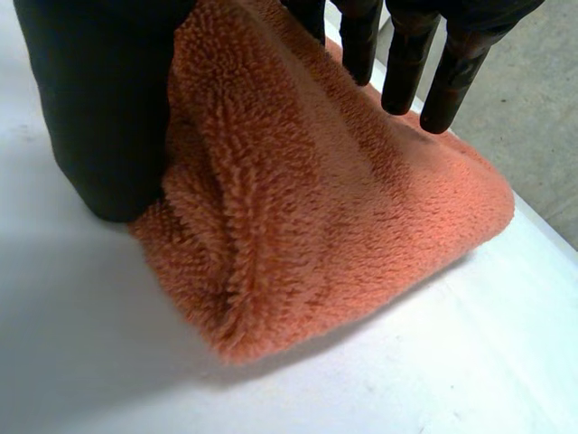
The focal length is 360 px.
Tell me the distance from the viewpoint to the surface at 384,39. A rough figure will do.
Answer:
86 centimeters.
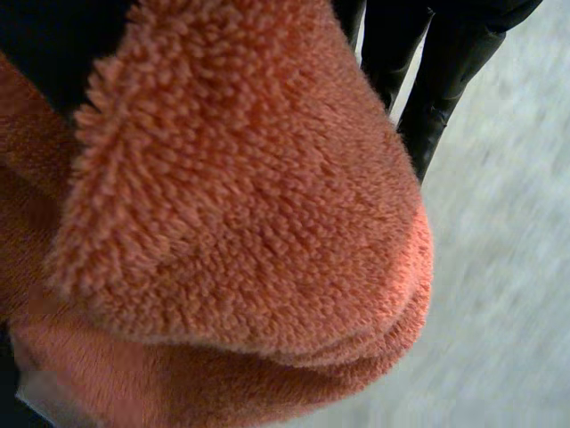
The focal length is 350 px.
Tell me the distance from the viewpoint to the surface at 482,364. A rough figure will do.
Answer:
45 centimeters.
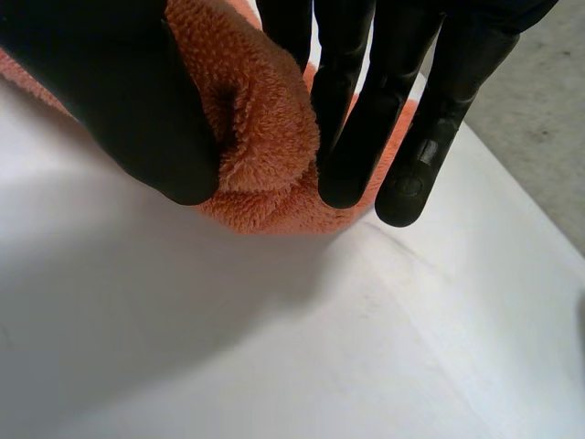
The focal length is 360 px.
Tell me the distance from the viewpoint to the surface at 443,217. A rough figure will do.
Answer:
30 centimeters.
